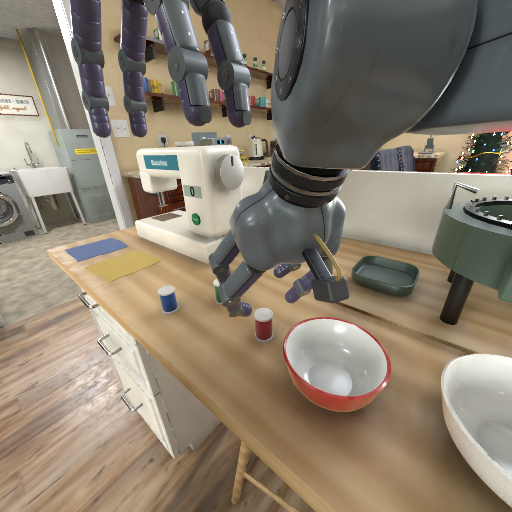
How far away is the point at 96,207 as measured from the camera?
150.68 inches

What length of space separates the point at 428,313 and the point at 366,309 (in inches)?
3.90

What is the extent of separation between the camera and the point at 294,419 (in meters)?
0.266

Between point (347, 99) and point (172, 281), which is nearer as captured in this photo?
point (347, 99)

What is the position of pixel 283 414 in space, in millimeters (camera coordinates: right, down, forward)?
(31, 180, 271)

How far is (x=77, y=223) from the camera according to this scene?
12.751ft

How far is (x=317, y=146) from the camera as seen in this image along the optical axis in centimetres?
14.0

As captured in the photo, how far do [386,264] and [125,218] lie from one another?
1961mm

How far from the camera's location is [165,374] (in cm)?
70.7

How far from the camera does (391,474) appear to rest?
21.9 centimetres

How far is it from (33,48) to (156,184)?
13.380 feet

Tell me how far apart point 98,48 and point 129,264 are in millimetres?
499

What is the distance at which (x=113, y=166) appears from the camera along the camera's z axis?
1772mm

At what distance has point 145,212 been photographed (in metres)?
1.871

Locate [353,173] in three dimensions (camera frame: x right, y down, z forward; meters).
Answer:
(0.276, -0.234, 0.676)

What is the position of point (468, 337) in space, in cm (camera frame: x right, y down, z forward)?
(31.5, 12.1, 35.3)

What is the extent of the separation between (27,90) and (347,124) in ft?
16.840

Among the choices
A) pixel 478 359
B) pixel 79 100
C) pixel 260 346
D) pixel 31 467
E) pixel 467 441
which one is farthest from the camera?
pixel 79 100

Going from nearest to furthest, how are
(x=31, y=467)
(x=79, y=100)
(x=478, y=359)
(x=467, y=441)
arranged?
(x=467, y=441)
(x=478, y=359)
(x=31, y=467)
(x=79, y=100)

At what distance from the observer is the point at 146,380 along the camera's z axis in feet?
2.216

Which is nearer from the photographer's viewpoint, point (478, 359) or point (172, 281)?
point (478, 359)

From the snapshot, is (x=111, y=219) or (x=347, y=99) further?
(x=111, y=219)

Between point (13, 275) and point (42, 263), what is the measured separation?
10.32 inches
